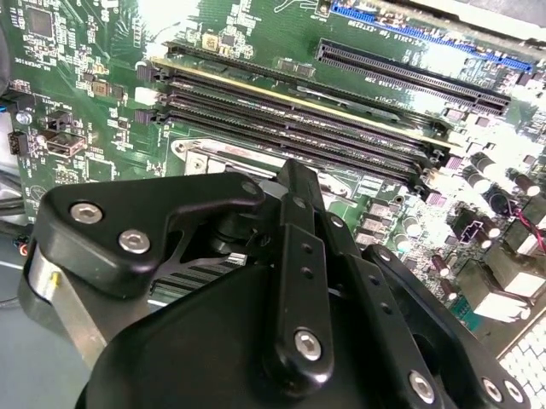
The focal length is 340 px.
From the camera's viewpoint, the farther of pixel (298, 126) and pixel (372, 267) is pixel (298, 126).
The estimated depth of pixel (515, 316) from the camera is 187mm.
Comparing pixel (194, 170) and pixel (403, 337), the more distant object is pixel (194, 170).
